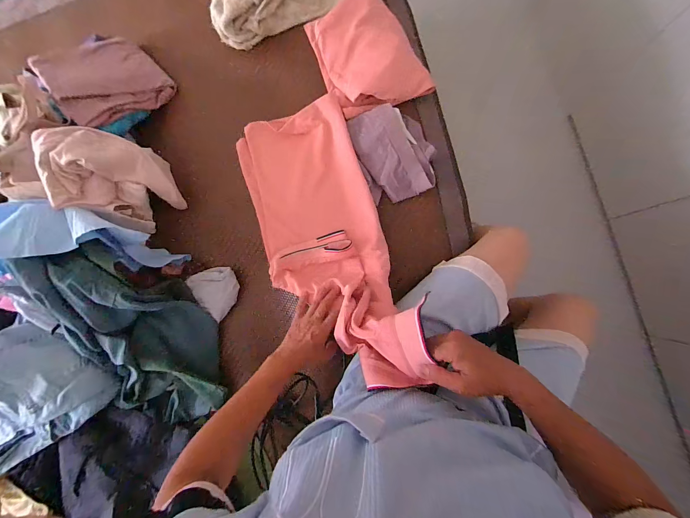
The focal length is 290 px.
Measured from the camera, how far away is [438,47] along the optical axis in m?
2.181

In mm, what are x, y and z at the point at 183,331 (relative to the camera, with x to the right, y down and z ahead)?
(-323, 145, 581)

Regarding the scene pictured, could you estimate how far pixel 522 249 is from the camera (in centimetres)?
147.5

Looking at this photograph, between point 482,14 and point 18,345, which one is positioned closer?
point 18,345

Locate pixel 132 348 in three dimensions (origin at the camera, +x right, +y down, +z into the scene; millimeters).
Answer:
(-393, 165, 537)

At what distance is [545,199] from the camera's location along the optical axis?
125.9 cm

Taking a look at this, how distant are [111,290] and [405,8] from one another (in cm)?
81.1

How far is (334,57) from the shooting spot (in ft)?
1.916

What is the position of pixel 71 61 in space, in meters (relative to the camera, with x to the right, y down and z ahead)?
(-0.547, -0.396, 0.581)

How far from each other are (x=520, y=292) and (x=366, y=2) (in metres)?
1.250

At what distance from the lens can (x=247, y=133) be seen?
614 millimetres

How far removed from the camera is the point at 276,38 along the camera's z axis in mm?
640

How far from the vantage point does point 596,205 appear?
98.9cm

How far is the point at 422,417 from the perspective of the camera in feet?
1.074

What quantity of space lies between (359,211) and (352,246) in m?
0.069

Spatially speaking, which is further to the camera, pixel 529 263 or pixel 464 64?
pixel 464 64

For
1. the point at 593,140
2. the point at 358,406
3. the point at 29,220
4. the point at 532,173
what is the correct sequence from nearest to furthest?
the point at 358,406 < the point at 29,220 < the point at 593,140 < the point at 532,173

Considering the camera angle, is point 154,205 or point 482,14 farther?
point 482,14

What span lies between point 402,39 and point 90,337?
2.633 feet

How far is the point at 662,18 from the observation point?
0.685 m

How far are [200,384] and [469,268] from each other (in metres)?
0.557

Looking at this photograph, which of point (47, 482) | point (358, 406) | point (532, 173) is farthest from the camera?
point (532, 173)

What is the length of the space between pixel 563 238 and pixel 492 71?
56.07 inches
